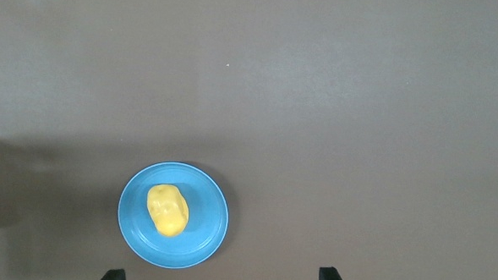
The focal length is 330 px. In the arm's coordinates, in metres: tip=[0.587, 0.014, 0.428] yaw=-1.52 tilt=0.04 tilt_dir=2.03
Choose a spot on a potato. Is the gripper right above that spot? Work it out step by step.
Potato: at (168, 210)
Going straight down, the gripper lands at: (244, 156)
Gap right in the picture: about -0.126 m
Gap up in the picture: about -0.082 m
Picture right, in the arm's axes = (cos(yaw), sin(yaw)) = (cos(-1.52), sin(-1.52)) = (0.051, -0.999)
Picture up, in the arm's axes = (-sin(yaw), cos(yaw)) = (0.999, 0.051)
Move = gap right * picture right + gap up * picture up = -0.126 * (0.051, -0.999) + (-0.082) * (0.999, 0.051) = (-0.088, 0.122) m
New position = tip + move = (0.587, 0.014) + (-0.088, 0.122) = (0.499, 0.136) m
Length of the move = sqrt((-0.088)^2 + 0.122^2) = 0.150 m
Lined up (within 0.02 m)? 0.150 >= 0.02, so no
